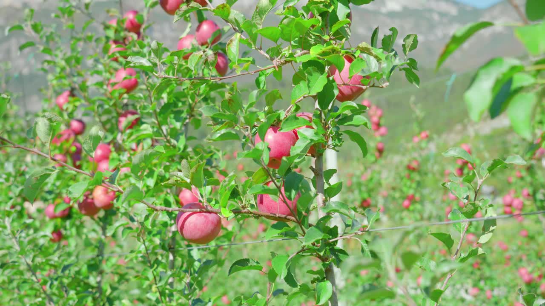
(1) Longest side of the apple with red blush at (346, 81) — how long?
Solution: around 7.6 cm
(2) I'd like the distance from the camera to the dark green leaf at (460, 39).
Solution: around 58.3 cm
(3) What's the spatial distance between the apple with red blush at (346, 81) and the green leaf at (489, 84)?
Solution: around 45.5 cm
